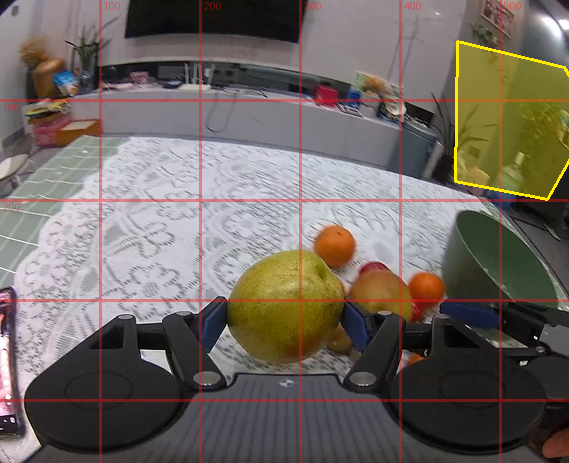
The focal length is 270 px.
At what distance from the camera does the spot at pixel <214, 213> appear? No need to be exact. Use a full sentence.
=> In this image, the depth of the spot at pixel <214, 213> is roughly 0.33 m.
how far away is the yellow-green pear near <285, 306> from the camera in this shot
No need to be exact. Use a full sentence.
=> Relative to the camera, the yellow-green pear near <285, 306> sits at a depth of 0.12 m.
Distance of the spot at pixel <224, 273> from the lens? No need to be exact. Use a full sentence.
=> The spot at pixel <224, 273> has a depth from the camera of 0.26 m.
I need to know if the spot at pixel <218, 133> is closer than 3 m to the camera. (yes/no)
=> yes
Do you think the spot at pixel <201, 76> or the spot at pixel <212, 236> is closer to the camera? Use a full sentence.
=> Between the spot at pixel <201, 76> and the spot at pixel <212, 236>, the one that comes first in depth is the spot at pixel <212, 236>.
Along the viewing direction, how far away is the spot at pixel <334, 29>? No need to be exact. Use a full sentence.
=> The spot at pixel <334, 29> lies at roughly 1.37 m from the camera.
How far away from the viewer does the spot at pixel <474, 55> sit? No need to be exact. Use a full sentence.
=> The distance from the camera to the spot at pixel <474, 55> is 1.37 m.
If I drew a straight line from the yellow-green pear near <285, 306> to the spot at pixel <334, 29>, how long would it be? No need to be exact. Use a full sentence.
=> Going straight from the yellow-green pear near <285, 306> to the spot at pixel <334, 29> covers 1.93 m.
